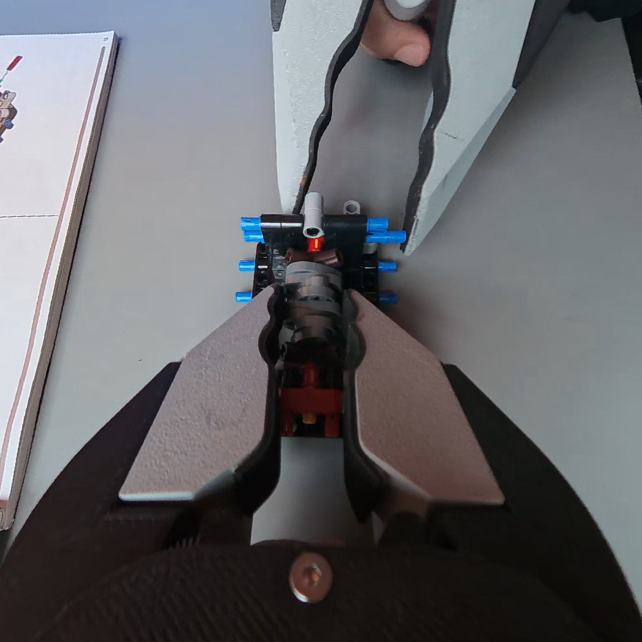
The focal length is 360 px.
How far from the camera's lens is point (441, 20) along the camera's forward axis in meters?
0.123

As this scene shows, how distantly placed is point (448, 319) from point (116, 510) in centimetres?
14.2

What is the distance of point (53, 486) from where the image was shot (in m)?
0.064

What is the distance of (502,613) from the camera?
0.152 feet

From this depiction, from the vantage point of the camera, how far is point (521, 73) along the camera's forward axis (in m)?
0.121

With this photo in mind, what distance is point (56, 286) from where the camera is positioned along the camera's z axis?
0.166 meters

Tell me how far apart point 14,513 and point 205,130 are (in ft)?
0.656

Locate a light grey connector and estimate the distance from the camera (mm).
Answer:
[314,218], 134 mm

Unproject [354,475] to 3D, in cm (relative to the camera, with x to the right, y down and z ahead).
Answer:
(0.7, 3.3, 7.6)

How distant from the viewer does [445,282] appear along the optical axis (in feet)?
0.554

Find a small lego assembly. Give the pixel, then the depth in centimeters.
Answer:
(313,251), 14.3 centimeters

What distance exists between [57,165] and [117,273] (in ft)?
0.238

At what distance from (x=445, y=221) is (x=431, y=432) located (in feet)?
0.433

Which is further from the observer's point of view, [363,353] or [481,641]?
[363,353]

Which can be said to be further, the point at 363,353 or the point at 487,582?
the point at 363,353

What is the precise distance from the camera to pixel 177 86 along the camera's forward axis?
211mm

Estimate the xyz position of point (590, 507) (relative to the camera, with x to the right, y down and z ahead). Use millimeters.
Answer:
(102, 71, 137)

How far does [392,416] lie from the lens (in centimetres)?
7.9

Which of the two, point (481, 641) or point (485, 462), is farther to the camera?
point (485, 462)
